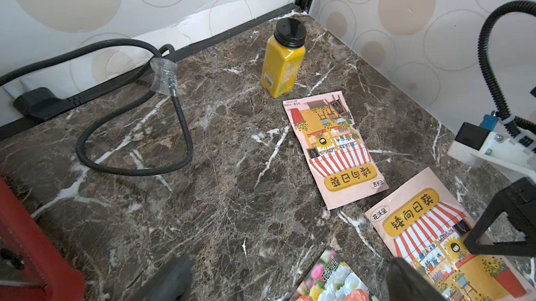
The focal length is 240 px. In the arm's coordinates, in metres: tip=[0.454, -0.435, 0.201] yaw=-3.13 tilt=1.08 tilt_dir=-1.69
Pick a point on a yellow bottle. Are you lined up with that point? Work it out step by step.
Yellow bottle: at (286, 50)
Going straight down, the gripper lands at: (245, 293)
Gap right in the picture ≈ 0.021 m
Gap up in the picture ≈ 0.256 m
Picture right, in the arm's axes = (cos(yaw), sin(yaw)) = (cos(-3.13), sin(-3.13)) = (-1.000, -0.012)
Picture up, in the arm's axes = (-sin(yaw), cos(yaw)) = (0.012, -1.000)
Move = gap right · picture right + gap up · picture up = 0.021 · (-1.000, -0.012) + 0.256 · (0.012, -1.000) = (-0.018, -0.256) m
New position = tip + move = (0.454, -0.435) + (-0.018, -0.256) = (0.436, -0.691) m
Length of the move = √((-0.018)² + (-0.256)²) = 0.257 m
Lined up (within 0.02 m)? 0.257 ≥ 0.02, so no
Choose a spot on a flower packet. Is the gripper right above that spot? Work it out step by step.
Flower packet: at (346, 174)
Going straight down, the gripper lands at: (245, 293)
Gap right in the picture ≈ 0.132 m
Gap up in the picture ≈ 0.138 m
Picture right, in the arm's axes = (cos(yaw), sin(yaw)) = (cos(-3.13), sin(-3.13)) = (-1.000, -0.012)
Picture up, in the arm's axes = (-sin(yaw), cos(yaw)) = (0.012, -1.000)
Move = gap right · picture right + gap up · picture up = 0.132 · (-1.000, -0.012) + 0.138 · (0.012, -1.000) = (-0.130, -0.140) m
New position = tip + move = (0.454, -0.435) + (-0.130, -0.140) = (0.324, -0.575) m
Length of the move = √((-0.130)² + (-0.140)²) = 0.191 m
Lined up (within 0.02 m)? 0.191 ≥ 0.02, so no
